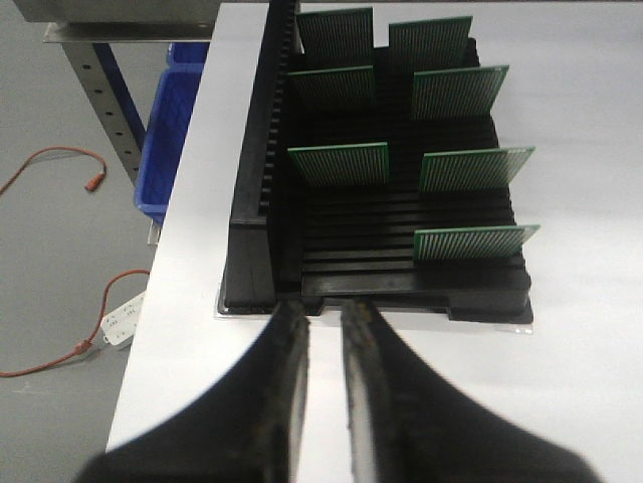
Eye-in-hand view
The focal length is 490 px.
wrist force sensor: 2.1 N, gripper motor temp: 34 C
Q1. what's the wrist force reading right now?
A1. The wrist force sensor reads 2.1 N.

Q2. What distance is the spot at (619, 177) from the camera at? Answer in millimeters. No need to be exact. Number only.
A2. 391

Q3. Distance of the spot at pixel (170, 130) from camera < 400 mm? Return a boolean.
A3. False

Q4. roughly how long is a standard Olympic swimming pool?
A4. 50 metres.

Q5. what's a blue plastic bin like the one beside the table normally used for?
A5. It's normally used for storing or carrying parts and other items.

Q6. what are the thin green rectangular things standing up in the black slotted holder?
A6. They look like thin green circuit boards or similar panels.

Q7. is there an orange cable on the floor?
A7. Yes, on the left side.

